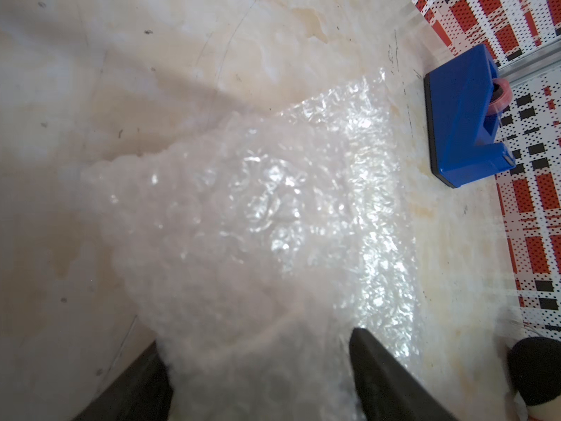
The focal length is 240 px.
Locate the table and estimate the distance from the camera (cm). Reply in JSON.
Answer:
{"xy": [15, 183], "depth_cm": 7.7}

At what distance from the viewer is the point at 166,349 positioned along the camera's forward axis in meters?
0.09

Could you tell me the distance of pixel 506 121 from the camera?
58.0cm

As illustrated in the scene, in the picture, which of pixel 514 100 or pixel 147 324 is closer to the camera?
pixel 147 324

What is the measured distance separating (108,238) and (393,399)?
0.11m

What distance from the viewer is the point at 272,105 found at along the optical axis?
16.0 cm

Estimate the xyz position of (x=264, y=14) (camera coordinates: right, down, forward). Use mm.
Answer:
(-12, -133, 170)

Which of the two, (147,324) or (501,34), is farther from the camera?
(501,34)

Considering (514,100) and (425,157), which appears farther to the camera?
(514,100)

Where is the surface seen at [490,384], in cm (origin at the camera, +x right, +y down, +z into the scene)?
(25.9, 20.2, 31.4)

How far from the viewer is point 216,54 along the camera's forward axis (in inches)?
5.42

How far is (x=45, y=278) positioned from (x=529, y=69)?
83.2 cm

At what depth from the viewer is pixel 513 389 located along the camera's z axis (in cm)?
36.3

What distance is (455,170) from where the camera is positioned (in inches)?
11.81

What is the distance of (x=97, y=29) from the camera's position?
10.0 cm

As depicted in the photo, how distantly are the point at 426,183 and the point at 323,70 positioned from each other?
0.19 meters

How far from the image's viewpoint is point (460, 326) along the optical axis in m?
0.29

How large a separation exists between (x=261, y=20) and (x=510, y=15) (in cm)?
57.1

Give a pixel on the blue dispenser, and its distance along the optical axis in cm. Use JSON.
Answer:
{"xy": [462, 116], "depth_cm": 30.3}
